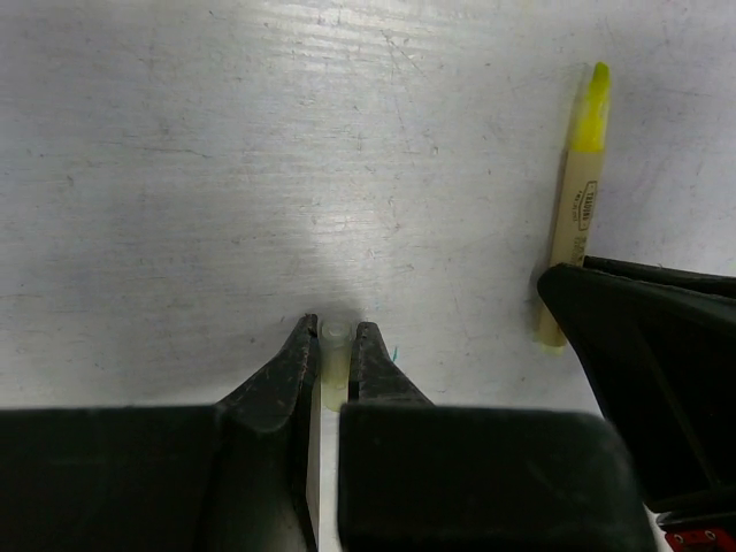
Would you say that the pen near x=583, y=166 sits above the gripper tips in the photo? Yes.
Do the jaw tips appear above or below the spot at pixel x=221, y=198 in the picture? In the picture, the jaw tips are below the spot at pixel x=221, y=198.
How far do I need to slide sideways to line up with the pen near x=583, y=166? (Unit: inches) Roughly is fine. Roughly 3 inches right for the pen near x=583, y=166.
